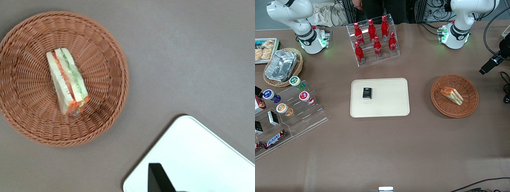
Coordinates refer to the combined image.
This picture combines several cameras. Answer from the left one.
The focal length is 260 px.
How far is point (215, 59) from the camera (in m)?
0.62
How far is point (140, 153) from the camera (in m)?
0.66
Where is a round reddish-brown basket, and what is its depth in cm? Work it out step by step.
Pixel: (22, 85)
Edge pixels: (59, 11), (59, 146)
Size in the image = 146 - 11 = 135 px
Real size ~ 29.2 cm
Distance from the camera = focal length * real size / size in the image = 260 * 29.2 / 135 = 56.2 cm
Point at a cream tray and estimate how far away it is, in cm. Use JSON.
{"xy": [199, 162], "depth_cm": 67.1}
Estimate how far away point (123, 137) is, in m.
0.65
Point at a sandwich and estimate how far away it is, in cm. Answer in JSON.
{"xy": [66, 81], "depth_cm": 50.7}
